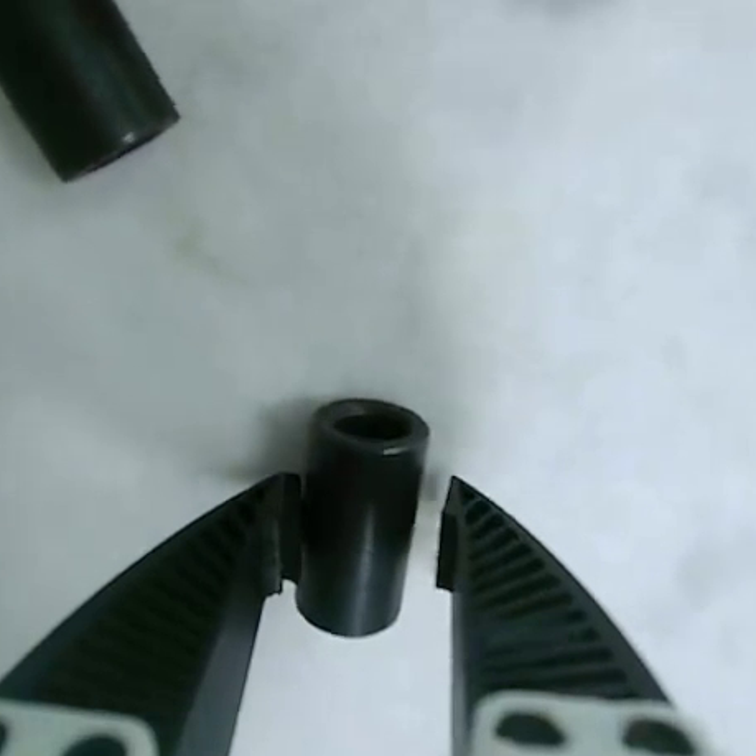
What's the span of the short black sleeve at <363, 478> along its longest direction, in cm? around 4.4 centimetres
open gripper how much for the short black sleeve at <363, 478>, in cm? That'd be about 2.0 centimetres.
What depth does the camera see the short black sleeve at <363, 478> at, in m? 0.124 metres from the camera.
